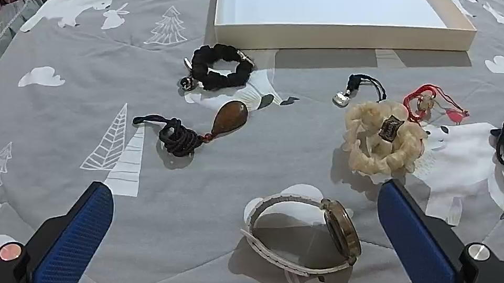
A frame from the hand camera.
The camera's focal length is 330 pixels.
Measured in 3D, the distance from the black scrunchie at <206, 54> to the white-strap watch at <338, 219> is 217mm.
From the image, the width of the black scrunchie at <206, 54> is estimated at 61mm.
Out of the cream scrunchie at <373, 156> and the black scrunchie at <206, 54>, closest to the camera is the cream scrunchie.
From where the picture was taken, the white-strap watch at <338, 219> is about 186mm away.
